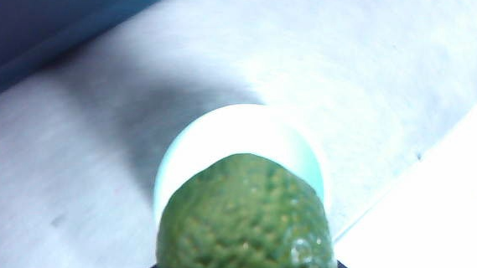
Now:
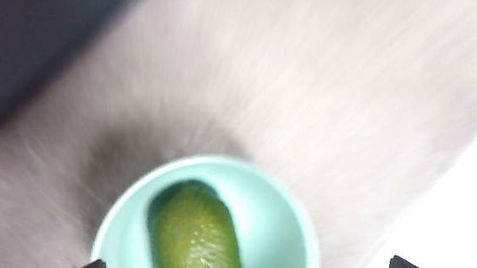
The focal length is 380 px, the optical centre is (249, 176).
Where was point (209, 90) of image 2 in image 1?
[251, 62]
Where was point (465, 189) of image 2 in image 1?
[429, 177]
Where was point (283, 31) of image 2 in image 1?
[313, 26]
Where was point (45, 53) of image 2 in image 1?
[127, 3]
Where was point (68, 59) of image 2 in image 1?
[143, 12]
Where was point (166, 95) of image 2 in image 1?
[216, 59]
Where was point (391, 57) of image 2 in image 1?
[388, 63]
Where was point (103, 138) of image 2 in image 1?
[162, 84]
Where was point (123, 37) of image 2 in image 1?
[190, 4]
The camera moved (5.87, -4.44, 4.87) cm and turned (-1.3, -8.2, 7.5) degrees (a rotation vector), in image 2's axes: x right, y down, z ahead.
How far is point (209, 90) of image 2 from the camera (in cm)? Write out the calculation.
Match in image 1: (251, 62)
Lens distortion: small
Corrected for the turn = (251, 62) rotated by (1.3, 8.2, -7.5) degrees = (290, 49)
Parallax in x = 290 - 209 = 81 px
Pixels from centre = 290 - 249 = 41 px
Depth = (focal length * move right - pixels from centre * move ahead) / parallax = (380 * 5.87 - 41 * 4.87) / 81 = (2230.6 - 199.67) / 81 = 2030.93 / 81 = 25.1 cm
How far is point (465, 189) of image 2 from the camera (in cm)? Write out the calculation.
Match in image 1: (429, 177)
Lens distortion: small
Corrected for the turn = (429, 177) rotated by (1.3, 8.2, -7.5) degrees = (499, 139)
Parallax in y = 139 - 189 = -50 px
Pixels from centre = 139 - 176 = -37 px
Depth = (focal length * move down - pixels from centre * move ahead) / parallax = (380 * (-4.44) - (-37) * 4.87) / (-50) = (-1687.2 - (-180.19)) / (-50) = -1507.01 / (-50) = 30.1 cm
